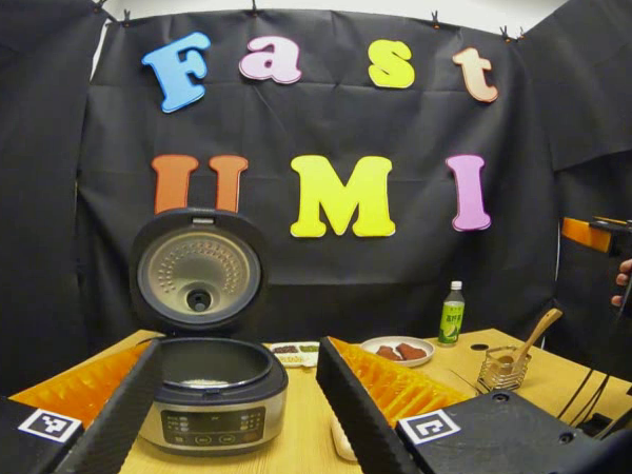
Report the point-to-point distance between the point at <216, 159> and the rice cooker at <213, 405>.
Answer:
856 mm
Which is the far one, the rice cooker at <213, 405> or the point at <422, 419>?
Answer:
the rice cooker at <213, 405>
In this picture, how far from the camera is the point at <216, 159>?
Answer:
986 mm
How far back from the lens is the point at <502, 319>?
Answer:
1004 mm
